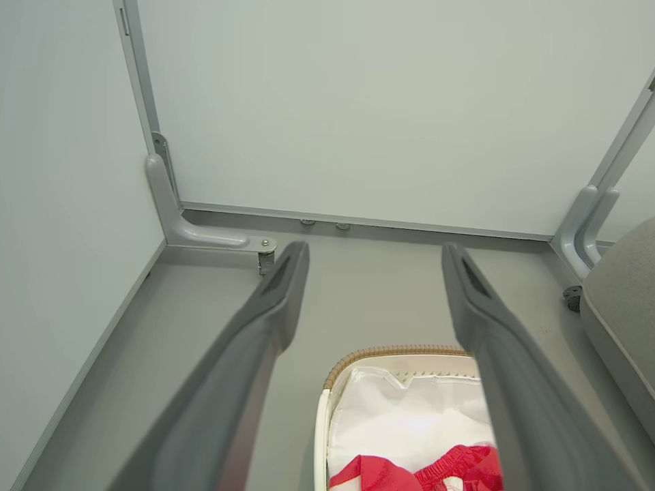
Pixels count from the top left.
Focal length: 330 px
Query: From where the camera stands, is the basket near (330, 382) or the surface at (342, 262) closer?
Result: the basket near (330, 382)
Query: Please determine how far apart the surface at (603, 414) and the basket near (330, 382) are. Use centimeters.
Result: 54.5 cm
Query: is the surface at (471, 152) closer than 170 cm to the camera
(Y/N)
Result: Y
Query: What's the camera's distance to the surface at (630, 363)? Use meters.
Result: 0.495 m
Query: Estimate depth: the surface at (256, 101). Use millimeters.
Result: 708 mm
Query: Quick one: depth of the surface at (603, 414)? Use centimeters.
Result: 53.8 cm
